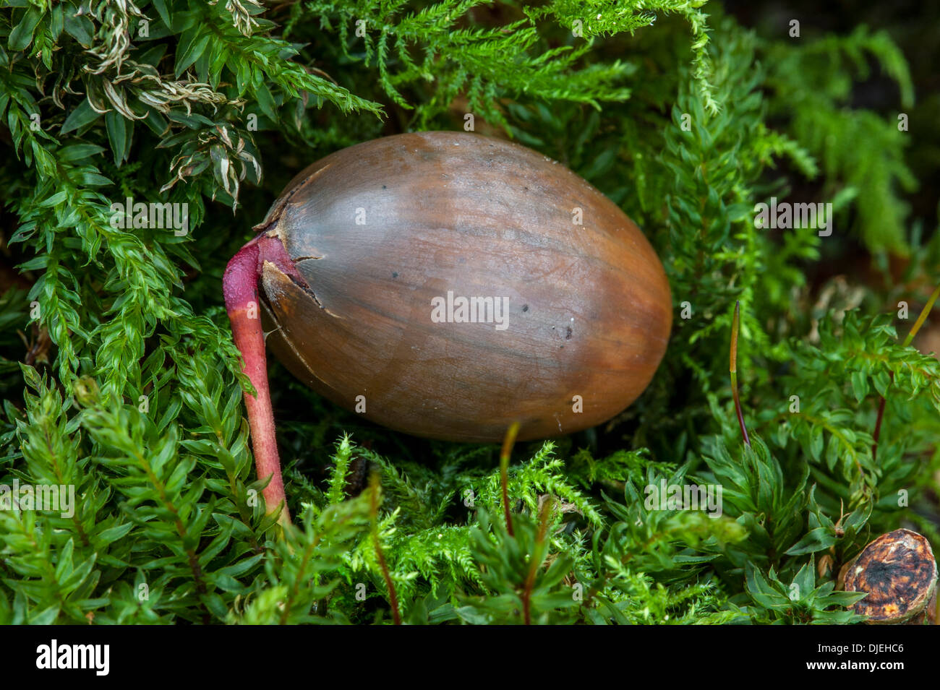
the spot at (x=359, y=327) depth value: 7 cm
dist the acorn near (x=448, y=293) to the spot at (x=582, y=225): 1 cm
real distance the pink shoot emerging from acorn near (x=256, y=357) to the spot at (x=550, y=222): 2 cm
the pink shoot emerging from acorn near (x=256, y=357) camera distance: 7 cm
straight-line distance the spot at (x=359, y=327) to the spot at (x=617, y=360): 2 cm
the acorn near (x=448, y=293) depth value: 7 cm
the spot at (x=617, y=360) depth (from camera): 7 cm
